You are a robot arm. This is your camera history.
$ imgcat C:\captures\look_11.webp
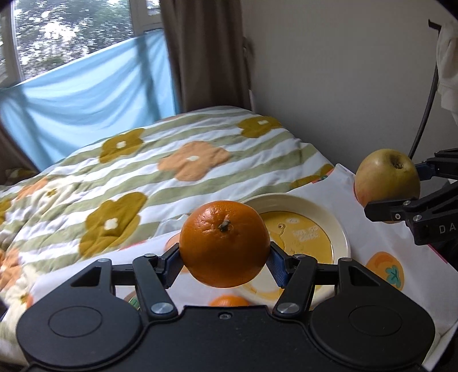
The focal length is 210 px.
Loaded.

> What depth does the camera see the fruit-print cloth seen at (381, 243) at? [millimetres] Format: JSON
{"estimate_mm": 293}
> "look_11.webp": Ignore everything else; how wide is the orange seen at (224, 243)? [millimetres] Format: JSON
{"estimate_mm": 53}
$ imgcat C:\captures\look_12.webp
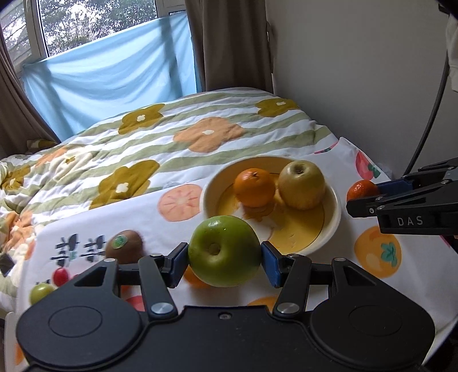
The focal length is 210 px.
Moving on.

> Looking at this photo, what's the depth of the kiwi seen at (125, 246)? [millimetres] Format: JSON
{"estimate_mm": 255}
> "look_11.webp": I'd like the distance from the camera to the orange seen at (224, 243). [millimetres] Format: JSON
{"estimate_mm": 112}
